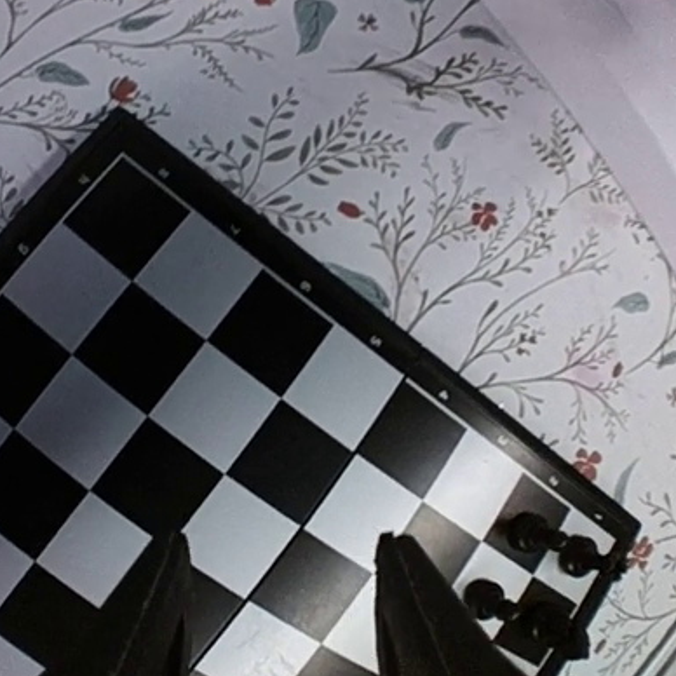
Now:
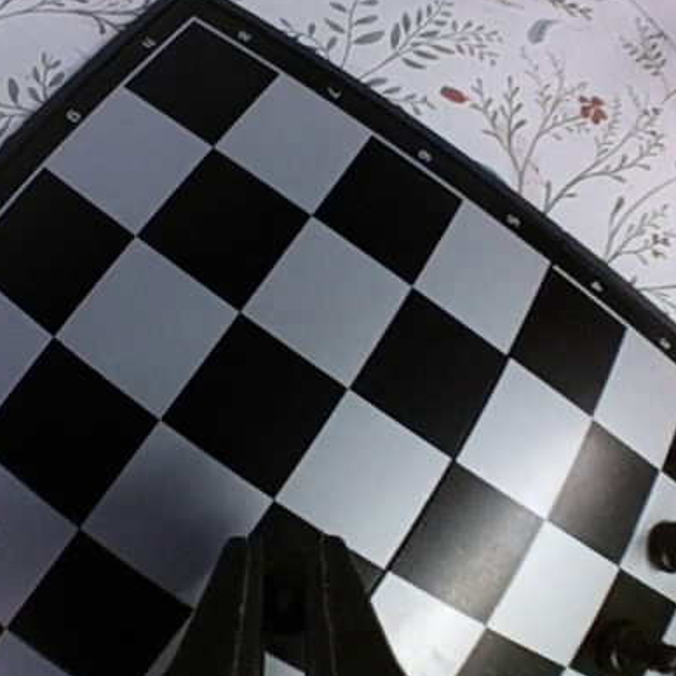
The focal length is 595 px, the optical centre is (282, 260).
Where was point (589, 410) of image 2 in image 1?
[421, 494]
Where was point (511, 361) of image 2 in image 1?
[357, 456]
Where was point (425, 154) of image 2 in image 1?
[307, 284]
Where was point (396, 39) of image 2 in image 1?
[305, 154]
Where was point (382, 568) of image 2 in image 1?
[243, 599]
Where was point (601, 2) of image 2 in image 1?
[519, 97]
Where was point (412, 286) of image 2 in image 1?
[281, 397]
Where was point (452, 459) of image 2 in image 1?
[300, 526]
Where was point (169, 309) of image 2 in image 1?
[96, 411]
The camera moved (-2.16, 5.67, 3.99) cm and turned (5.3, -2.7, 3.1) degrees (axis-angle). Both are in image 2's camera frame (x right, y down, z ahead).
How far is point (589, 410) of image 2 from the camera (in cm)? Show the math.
Same point in image 1: (421, 494)
Lens distortion: too large to triangulate
Estimated depth ≈ 14.6 cm
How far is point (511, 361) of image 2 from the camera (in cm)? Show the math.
Same point in image 1: (357, 456)
Lens distortion: too large to triangulate
Estimated depth ≈ 14.7 cm
